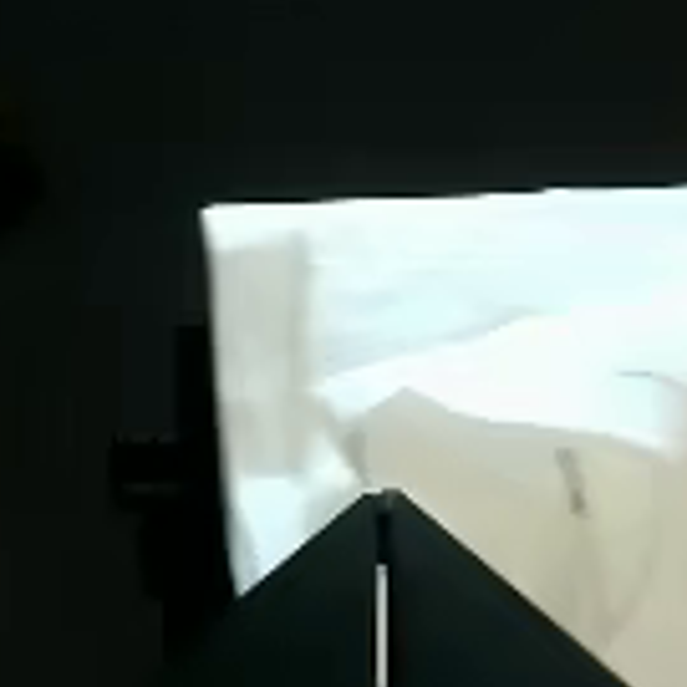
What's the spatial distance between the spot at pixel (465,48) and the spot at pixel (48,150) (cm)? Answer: approx 14.4 cm
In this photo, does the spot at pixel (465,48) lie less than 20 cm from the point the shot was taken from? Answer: Nope.
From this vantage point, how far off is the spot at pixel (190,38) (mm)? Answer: Approximately 408 mm.
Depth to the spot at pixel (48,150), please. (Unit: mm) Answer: I'd say 404 mm.
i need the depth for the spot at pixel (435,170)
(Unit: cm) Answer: I'd say 41.1 cm.
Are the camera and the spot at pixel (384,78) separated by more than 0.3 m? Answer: Yep.
